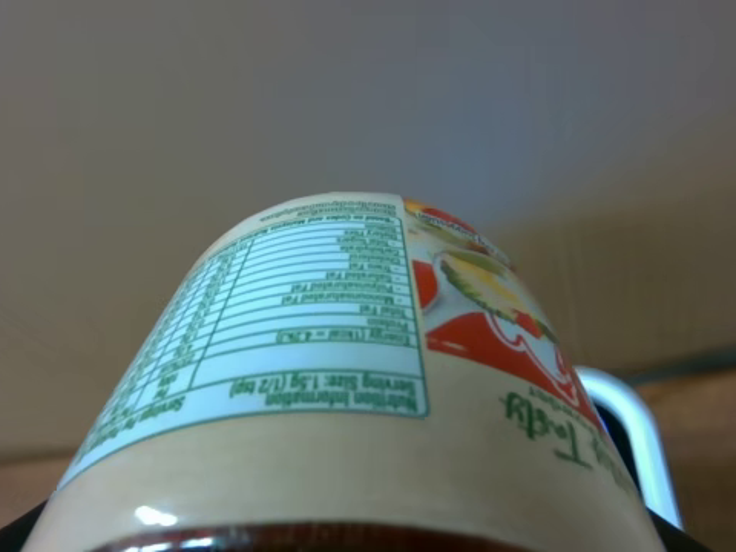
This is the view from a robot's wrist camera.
### Give the depth of the spot at (348, 78) relative to the camera.
158 millimetres.

### Where along the depth axis is the spot at (55, 97), counting from the camera?
170 millimetres.

### The spot at (626, 109) vs the spot at (117, 342): is the first one nearer the camera? Reply YES or NO.
YES.

### What's the length of the vector from the spot at (348, 78) to the spot at (186, 43)?
52 millimetres.

### what depth is the spot at (186, 43) at
153 millimetres.

